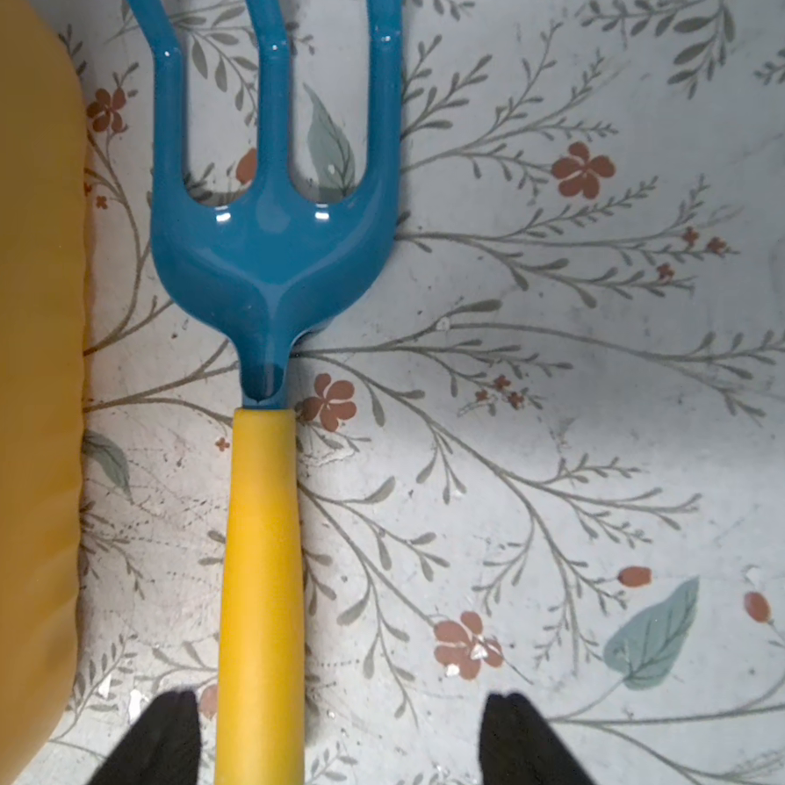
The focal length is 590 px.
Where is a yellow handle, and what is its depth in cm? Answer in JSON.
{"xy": [262, 622], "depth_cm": 16.2}
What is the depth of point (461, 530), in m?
0.171
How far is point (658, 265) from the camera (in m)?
0.159
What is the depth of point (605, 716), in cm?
16.7
